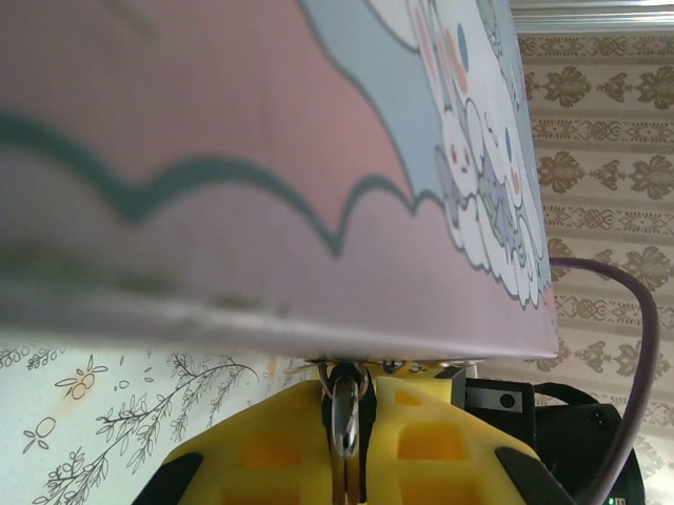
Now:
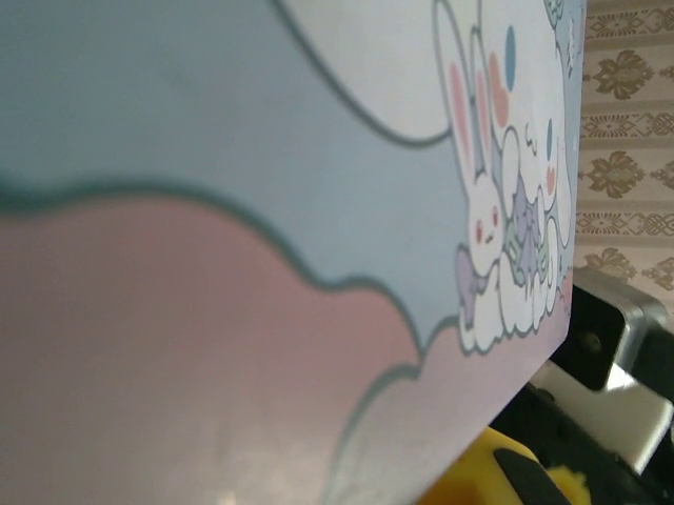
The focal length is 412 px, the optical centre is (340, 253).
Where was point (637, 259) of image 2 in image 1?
[572, 340]
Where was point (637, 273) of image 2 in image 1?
[571, 353]
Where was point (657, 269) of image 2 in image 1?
[588, 352]
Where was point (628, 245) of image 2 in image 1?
[563, 326]
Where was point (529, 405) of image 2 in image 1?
hidden
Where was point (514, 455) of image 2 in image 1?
on the gripper
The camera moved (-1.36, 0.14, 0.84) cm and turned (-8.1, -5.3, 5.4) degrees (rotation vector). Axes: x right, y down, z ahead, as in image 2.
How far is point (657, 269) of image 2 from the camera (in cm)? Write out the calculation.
Same point in image 1: (588, 352)
Lens distortion: small
With the camera's turn undone = (588, 352) rotated by (8.1, 5.3, -5.4) degrees = (643, 270)
Shift in x = 643 − 657 = -14 px
Pixels from centre = 643 − 340 = 303 px
Depth = (focal length × move right − pixels from centre × move ahead) ÷ shift = (412 × (-1.36) − 303 × 0.84) ÷ (-14) = (-560.32 − 254.52) ÷ (-14) = -814.84 ÷ (-14) = 58.2 cm
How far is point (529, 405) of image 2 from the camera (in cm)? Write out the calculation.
Same point in image 1: hidden, so can't triangulate
Depth by eye ≈ 19.0 cm
